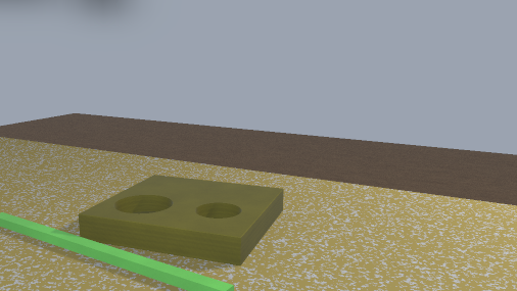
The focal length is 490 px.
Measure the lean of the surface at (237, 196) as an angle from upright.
90 deg
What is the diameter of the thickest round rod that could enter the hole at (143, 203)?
4.1 centimetres
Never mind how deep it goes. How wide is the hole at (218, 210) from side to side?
3.2 centimetres
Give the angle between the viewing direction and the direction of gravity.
78 deg
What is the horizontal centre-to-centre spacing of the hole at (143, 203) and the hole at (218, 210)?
5.4 centimetres
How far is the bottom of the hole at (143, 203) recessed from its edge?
1.3 centimetres
